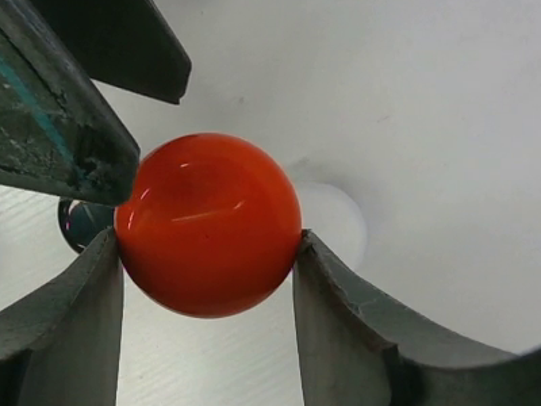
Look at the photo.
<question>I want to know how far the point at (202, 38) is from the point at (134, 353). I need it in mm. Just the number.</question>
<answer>162</answer>
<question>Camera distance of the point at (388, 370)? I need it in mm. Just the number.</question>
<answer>66</answer>
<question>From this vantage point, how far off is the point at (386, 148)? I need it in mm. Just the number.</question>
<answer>267</answer>
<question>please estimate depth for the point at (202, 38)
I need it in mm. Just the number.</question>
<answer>260</answer>
